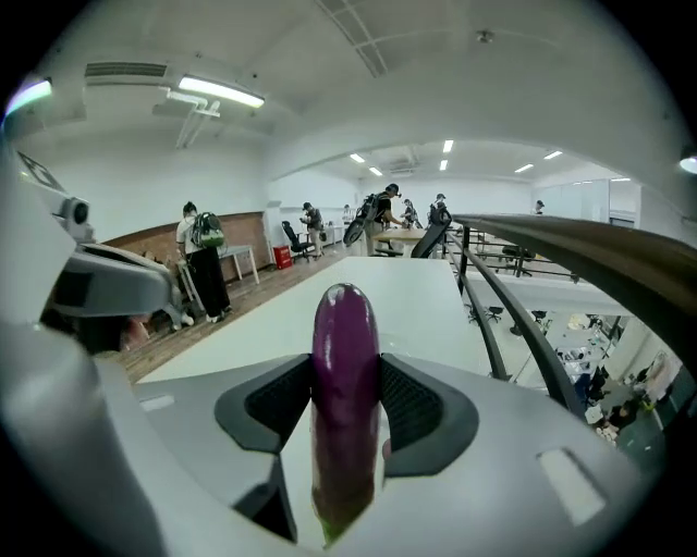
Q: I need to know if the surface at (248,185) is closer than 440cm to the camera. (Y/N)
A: Y
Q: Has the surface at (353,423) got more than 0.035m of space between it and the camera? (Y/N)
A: Y
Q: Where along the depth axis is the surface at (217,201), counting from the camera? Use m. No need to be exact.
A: 2.44m
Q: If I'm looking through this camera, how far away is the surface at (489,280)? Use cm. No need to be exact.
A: 49cm
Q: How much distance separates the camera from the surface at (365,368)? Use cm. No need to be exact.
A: 9cm
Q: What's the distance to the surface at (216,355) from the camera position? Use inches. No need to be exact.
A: 12in
